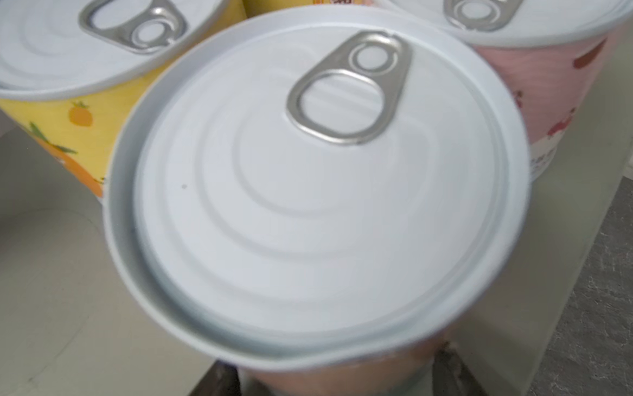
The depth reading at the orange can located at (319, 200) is 69 mm.
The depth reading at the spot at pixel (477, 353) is 104 mm.
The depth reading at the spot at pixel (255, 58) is 89 mm.
